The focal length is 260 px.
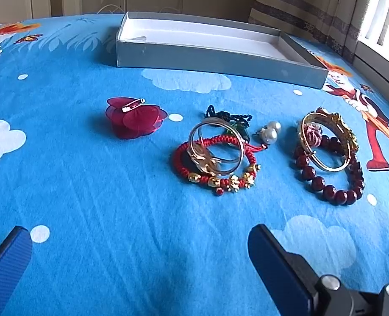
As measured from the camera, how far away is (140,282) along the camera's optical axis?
12.4 centimetres

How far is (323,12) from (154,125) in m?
0.69

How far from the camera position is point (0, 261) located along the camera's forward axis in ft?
0.22

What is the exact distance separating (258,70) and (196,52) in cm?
8.3

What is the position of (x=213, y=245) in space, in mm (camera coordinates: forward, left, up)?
(148, -13, -51)

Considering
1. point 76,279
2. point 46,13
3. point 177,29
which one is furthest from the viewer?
point 46,13

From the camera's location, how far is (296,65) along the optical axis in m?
0.31

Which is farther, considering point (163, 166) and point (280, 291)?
point (163, 166)

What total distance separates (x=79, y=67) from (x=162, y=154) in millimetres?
171

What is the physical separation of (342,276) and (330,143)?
13.2cm

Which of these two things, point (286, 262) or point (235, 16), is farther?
point (235, 16)

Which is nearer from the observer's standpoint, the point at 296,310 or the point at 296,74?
the point at 296,310

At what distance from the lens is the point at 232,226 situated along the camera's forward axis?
0.16 m

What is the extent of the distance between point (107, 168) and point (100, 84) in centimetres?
11.9

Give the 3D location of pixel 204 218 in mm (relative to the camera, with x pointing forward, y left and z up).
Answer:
(161, -7, -37)

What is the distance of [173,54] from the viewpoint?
0.28 meters

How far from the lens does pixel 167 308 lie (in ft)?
0.38

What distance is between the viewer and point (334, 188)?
18.8cm

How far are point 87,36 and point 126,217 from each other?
32.5 cm

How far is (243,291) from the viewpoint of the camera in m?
0.13

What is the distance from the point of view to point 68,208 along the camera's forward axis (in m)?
0.14

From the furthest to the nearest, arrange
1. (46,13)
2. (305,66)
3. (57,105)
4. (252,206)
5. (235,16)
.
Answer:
(235,16) > (46,13) > (305,66) > (57,105) > (252,206)

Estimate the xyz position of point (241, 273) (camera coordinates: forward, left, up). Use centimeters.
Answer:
(13.8, -2.9, -6.5)
